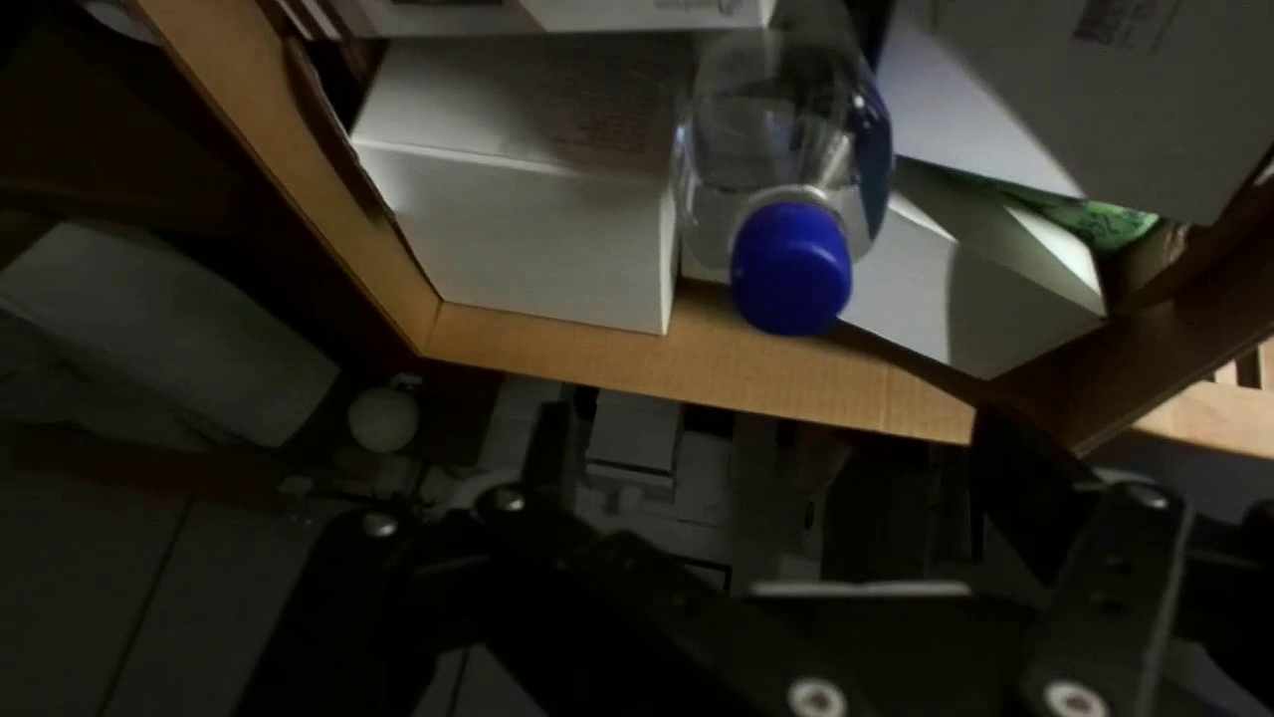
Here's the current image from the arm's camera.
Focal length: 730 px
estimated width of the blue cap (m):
0.029
